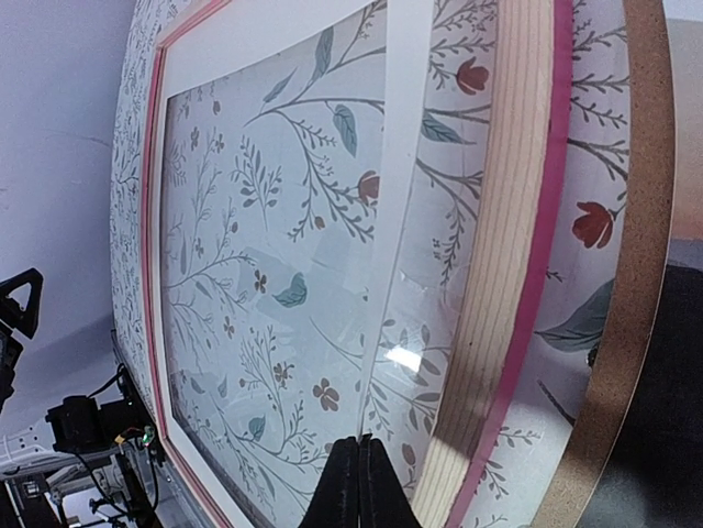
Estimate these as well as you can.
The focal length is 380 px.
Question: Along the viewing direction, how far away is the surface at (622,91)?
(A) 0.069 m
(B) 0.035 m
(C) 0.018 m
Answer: A

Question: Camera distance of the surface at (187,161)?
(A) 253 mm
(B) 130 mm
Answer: A

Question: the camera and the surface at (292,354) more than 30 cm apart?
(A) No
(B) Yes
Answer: A

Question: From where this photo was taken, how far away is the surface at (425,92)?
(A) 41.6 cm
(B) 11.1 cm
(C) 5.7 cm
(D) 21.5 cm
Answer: B

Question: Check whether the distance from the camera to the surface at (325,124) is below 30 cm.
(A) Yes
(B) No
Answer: A

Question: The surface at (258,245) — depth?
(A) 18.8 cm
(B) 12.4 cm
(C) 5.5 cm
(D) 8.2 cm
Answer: A

